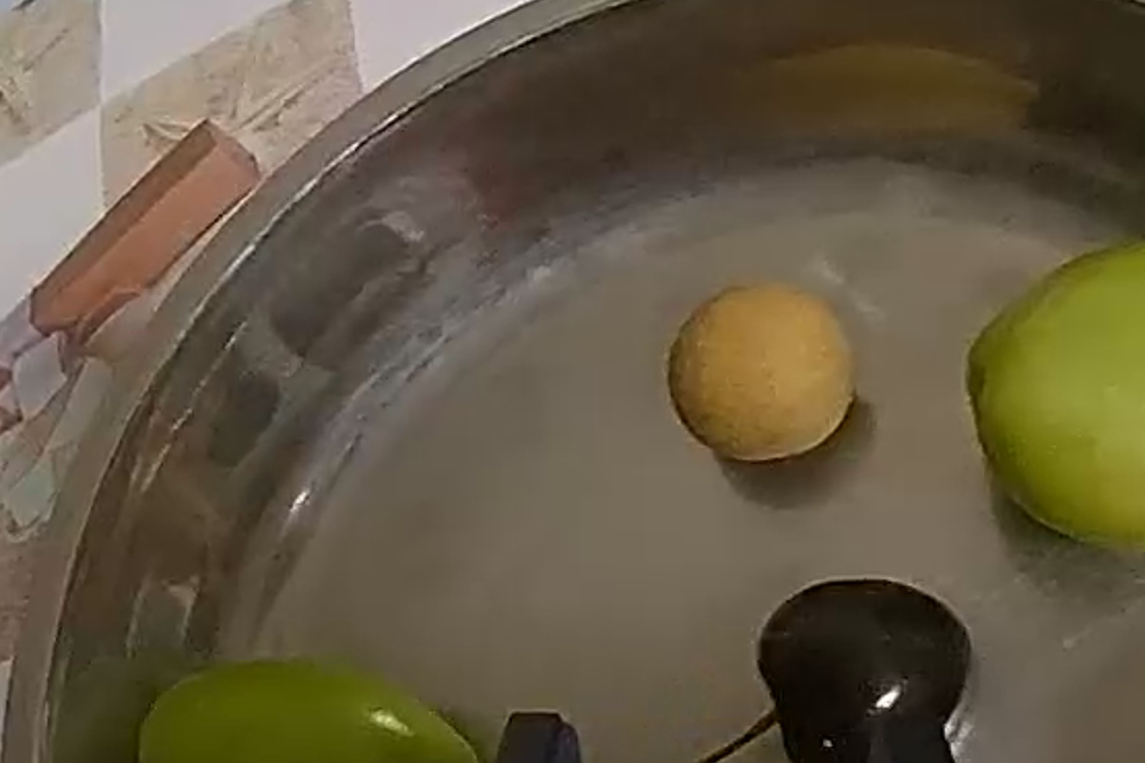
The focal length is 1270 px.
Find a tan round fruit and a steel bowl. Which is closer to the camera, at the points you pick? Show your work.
Tan round fruit: pixel (758, 355), depth ≈ 17.3 cm
Steel bowl: pixel (390, 438), depth ≈ 20.5 cm
Depths: 17.3 < 20.5
Closer to the camera: tan round fruit
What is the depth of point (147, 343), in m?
0.19
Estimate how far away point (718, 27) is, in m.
0.19
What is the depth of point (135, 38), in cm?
26.9
